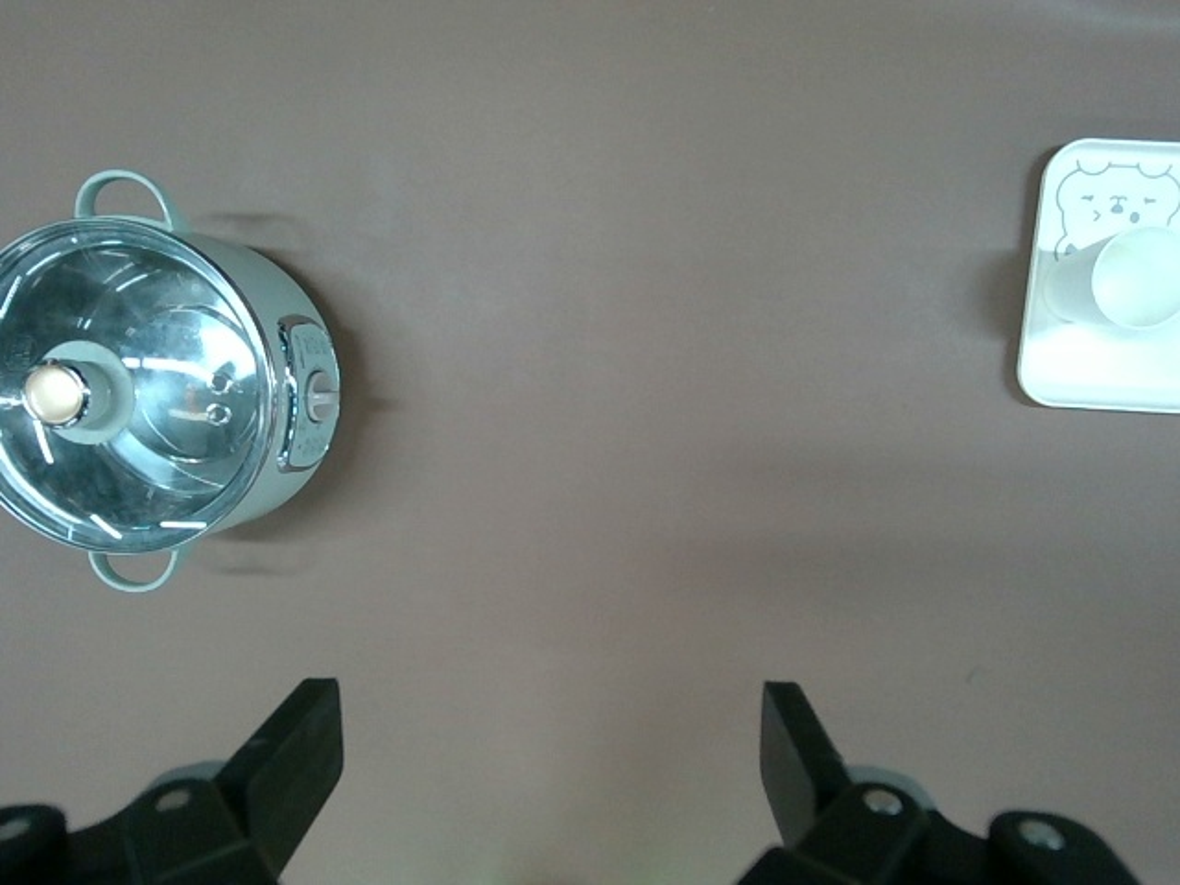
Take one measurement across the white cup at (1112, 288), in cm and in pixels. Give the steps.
Real size ~ 6.3 cm
Edges: (1112, 236), (1112, 323)
Apparent size = 323 - 236 = 87 px
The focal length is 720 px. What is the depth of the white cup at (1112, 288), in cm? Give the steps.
Distance = focal length * real size / apparent size = 720 * 6.3 / 87 = 52.1 cm
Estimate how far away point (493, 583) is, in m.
0.66
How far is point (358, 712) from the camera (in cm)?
68.0
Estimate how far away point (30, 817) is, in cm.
9.9
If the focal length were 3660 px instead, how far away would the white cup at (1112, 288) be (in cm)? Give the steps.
Distance = focal length * real size / apparent size = 3660 * 6.3 / 87 = 265.0 cm
